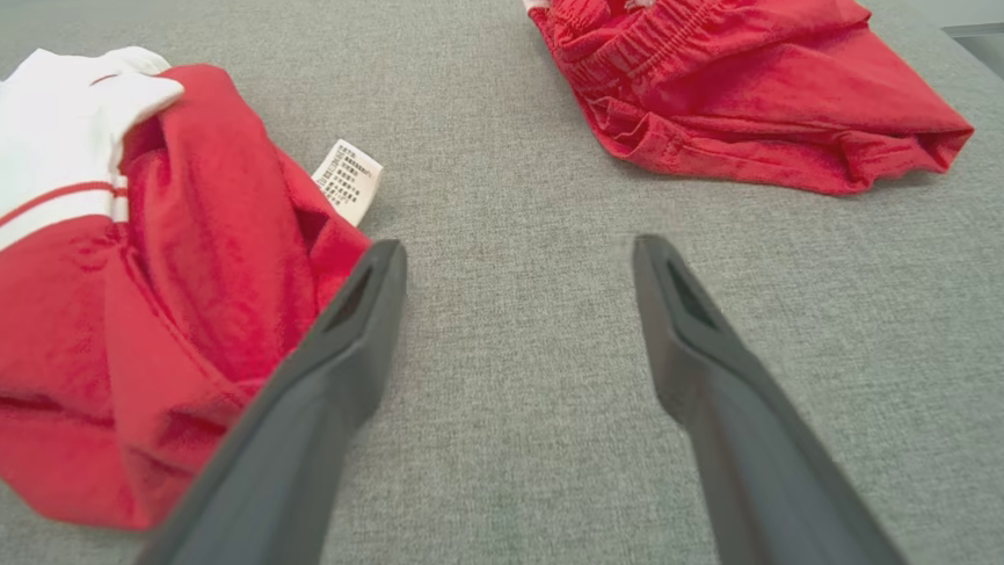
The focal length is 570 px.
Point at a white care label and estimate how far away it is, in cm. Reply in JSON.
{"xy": [348, 181], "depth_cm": 20.8}
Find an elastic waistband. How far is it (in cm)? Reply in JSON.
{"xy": [663, 38], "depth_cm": 20.1}
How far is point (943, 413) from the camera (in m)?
0.161
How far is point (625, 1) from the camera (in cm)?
27.2
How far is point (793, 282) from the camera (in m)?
0.191
